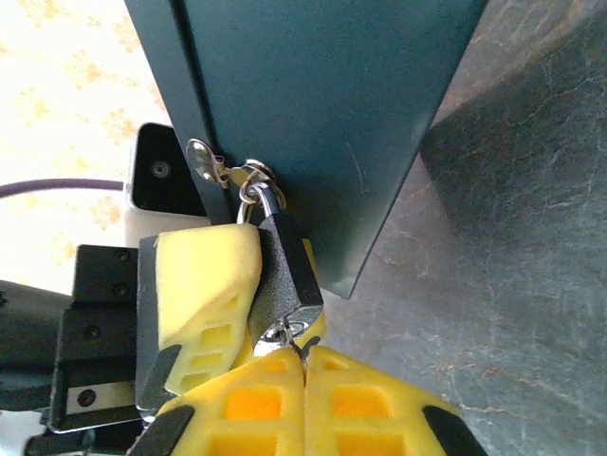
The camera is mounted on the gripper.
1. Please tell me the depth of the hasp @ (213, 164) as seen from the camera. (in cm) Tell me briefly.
Along the camera's viewing axis, the hasp @ (213, 164) is 13.3 cm out.
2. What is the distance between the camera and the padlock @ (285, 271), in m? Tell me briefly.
The z-distance from the camera to the padlock @ (285, 271) is 0.094 m.
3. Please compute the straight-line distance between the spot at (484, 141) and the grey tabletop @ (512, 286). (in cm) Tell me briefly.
distance from the spot at (484, 141) to the grey tabletop @ (512, 286) is roughly 7.4 cm
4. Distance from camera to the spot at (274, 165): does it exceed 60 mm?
Yep.
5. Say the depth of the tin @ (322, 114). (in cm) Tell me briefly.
The tin @ (322, 114) lies at roughly 8.8 cm from the camera.
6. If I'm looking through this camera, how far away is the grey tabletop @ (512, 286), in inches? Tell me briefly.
Seen from the camera, the grey tabletop @ (512, 286) lies at a depth of 6.0 in.
